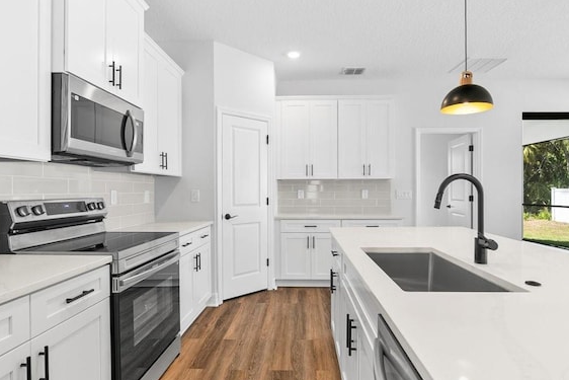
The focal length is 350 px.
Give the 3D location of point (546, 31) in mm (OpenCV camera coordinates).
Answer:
(2610, -1574, 3433)

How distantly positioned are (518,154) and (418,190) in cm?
152

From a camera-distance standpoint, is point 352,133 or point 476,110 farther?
point 352,133

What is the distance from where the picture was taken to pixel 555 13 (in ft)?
10.1

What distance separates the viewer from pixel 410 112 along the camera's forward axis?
492 cm

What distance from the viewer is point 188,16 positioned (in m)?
3.19

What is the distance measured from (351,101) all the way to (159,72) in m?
2.50

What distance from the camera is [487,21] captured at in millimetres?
3223

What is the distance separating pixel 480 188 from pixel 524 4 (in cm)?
242

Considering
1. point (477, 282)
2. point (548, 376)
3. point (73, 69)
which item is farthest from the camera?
point (73, 69)

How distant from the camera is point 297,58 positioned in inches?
164

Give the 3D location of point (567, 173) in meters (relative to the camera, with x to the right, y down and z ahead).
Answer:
(4.18, -0.24, 5.08)

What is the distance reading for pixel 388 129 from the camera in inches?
180

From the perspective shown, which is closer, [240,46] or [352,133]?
[240,46]

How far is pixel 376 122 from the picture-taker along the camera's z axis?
458cm

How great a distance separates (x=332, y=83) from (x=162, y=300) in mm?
3865

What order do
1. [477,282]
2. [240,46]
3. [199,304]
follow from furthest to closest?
[240,46], [199,304], [477,282]

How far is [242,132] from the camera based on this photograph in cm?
389

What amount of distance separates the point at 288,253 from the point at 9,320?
132 inches

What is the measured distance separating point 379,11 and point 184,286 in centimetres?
289

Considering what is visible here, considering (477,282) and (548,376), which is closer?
(548,376)

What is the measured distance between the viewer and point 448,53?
402 centimetres

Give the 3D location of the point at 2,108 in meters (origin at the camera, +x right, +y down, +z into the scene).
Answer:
(-1.14, -0.33, 1.42)
